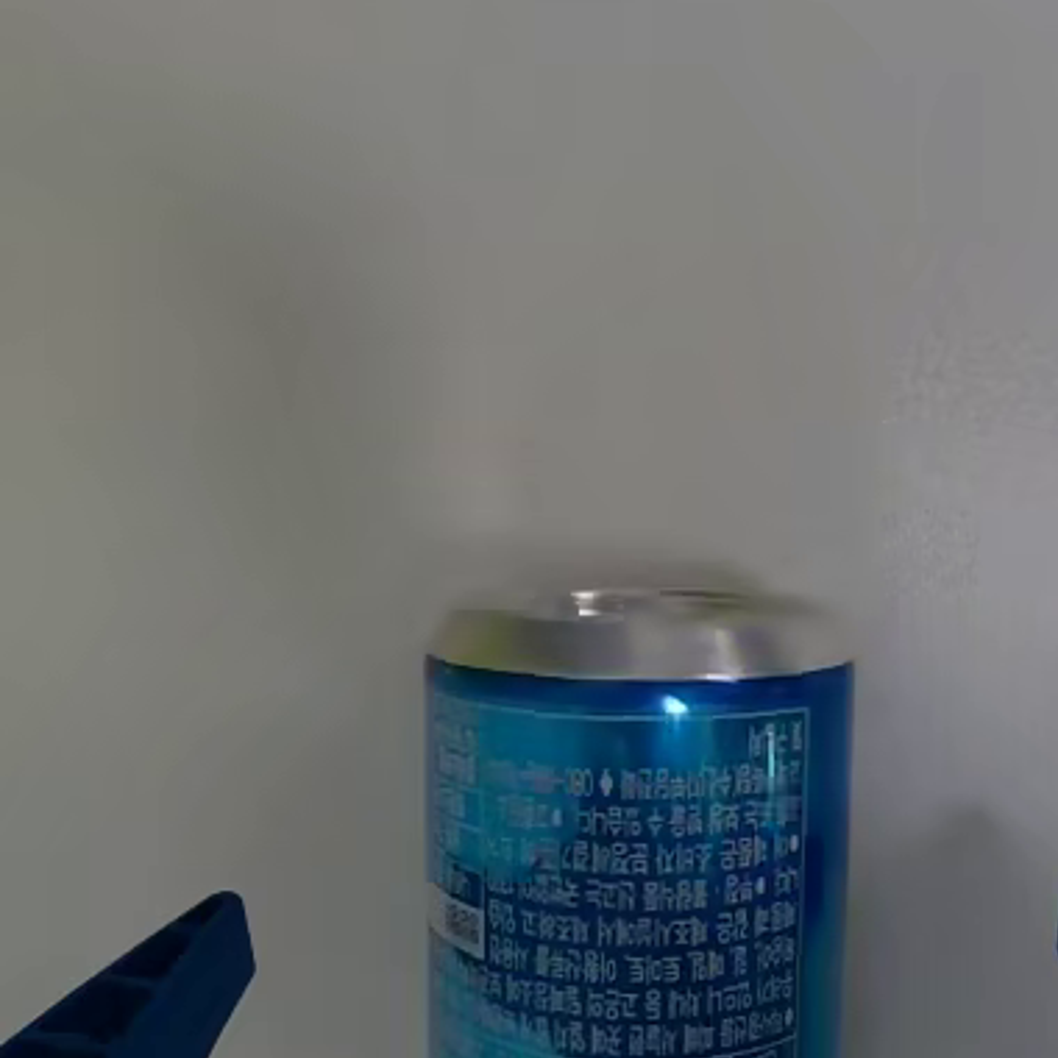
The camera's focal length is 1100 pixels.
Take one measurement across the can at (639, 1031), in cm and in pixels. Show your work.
True span ≈ 4.8 cm
Edge pixels: (430, 1031), (839, 1031)
Span in the image = 839 - 430 = 409 px
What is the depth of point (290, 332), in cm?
16.0
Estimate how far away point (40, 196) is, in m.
0.16
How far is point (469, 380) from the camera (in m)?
0.16
